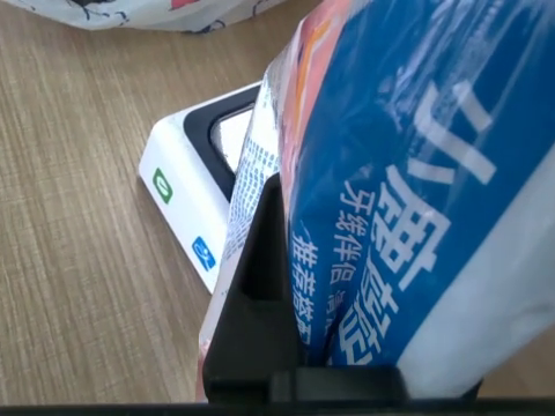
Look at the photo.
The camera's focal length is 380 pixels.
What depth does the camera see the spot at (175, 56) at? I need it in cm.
27.3
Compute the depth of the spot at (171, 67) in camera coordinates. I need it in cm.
26.8
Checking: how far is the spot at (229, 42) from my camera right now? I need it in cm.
30.4
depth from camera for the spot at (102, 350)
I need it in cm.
17.8
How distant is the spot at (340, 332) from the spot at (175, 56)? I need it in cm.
25.4
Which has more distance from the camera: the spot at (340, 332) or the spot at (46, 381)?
spot at (46, 381)
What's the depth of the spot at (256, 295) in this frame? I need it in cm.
8.8
